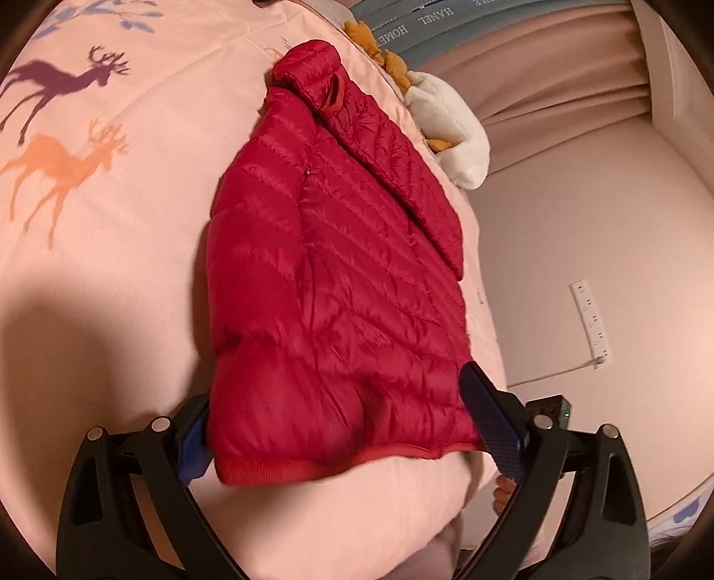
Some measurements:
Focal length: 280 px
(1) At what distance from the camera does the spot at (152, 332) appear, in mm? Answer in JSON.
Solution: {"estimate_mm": 85}
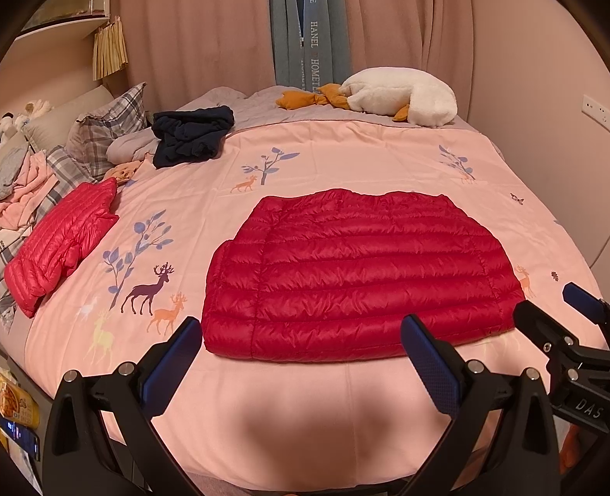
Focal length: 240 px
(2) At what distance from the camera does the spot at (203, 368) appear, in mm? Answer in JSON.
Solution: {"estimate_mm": 246}
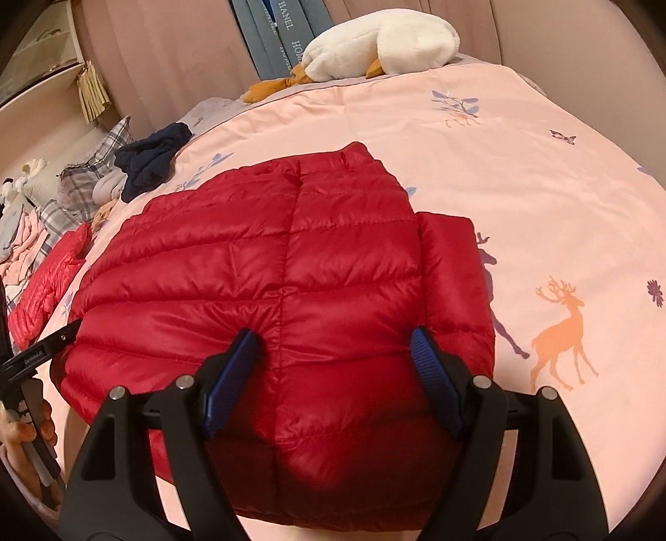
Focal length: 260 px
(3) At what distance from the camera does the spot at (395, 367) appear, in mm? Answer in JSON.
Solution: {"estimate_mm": 102}
